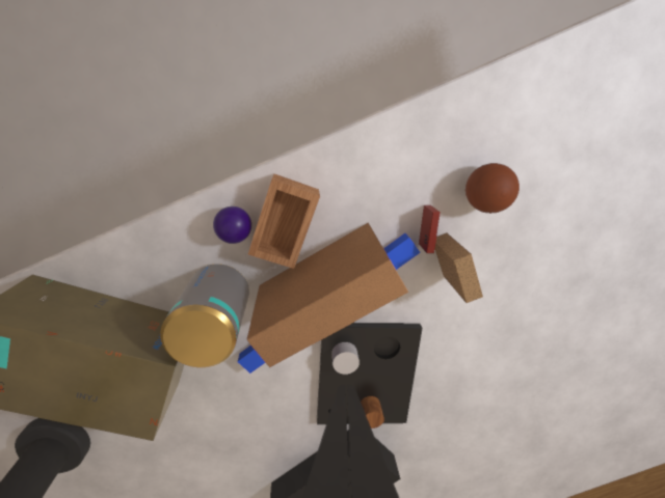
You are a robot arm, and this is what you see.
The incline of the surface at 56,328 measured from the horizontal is 90°.
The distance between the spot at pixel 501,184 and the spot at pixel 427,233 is 0.095 m.
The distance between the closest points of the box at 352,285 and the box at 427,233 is 0.045 m.
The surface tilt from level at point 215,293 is 90°.
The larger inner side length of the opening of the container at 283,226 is 0.073 m.
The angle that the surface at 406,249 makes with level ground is 0°.
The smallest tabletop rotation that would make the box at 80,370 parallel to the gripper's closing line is 24°.
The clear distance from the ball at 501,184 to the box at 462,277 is 0.042 m.
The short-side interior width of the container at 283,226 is 0.038 m.
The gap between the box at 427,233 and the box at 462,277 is 0.007 m.
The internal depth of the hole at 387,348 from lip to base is 0.008 m.
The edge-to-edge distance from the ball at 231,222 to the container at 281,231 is 0.005 m.
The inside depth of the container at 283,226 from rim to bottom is 0.030 m.
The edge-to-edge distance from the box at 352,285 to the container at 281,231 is 0.009 m.
